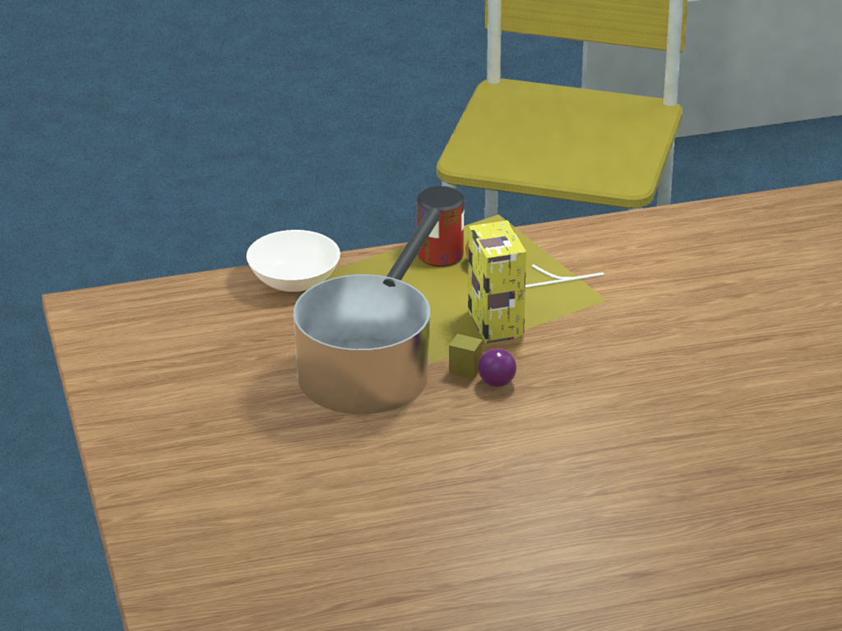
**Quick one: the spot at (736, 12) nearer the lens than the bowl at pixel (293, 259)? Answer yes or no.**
no

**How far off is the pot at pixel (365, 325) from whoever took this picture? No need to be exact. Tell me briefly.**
3.7 m.

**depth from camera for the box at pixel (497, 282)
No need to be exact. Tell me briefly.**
3.6 m, roughly.

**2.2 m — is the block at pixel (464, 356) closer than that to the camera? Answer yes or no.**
no

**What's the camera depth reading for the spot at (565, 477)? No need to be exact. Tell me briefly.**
About 3.4 m from the camera.

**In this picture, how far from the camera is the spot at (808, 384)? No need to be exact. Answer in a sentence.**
The depth is 3.6 m.

